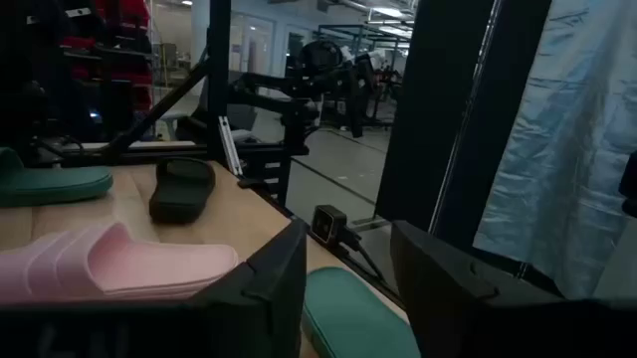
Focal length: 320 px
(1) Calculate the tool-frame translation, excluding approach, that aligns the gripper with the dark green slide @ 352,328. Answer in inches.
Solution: Right by 0.8 in, then down by 7.0 in.
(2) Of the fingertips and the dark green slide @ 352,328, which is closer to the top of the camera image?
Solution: The fingertips.
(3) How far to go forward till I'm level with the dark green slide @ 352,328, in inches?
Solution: 5.6 in.
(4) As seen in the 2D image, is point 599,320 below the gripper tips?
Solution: Yes.
